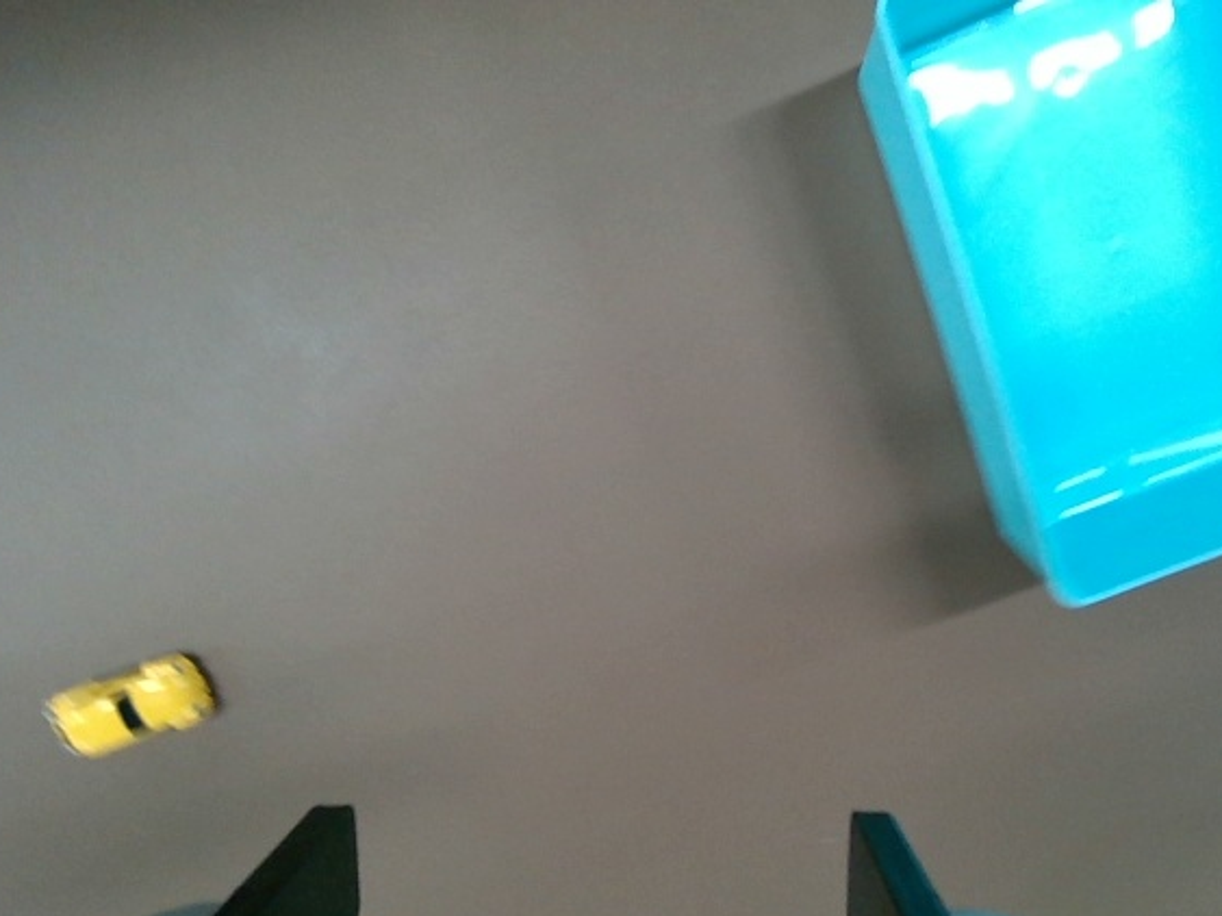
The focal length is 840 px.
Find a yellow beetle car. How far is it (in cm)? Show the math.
Pixel: (109, 715)
Edge pixels: (58, 731), (206, 681)
Apparent size = sqrt((206 - 58)**2 + (731 - 681)**2) = 156 px
True size ~ 9.8 cm
Distance = focal length * true size / apparent size = 840 * 9.8 / 156 = 52.8 cm
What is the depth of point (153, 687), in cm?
55.0
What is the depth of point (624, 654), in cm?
56.1
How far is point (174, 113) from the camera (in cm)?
49.1
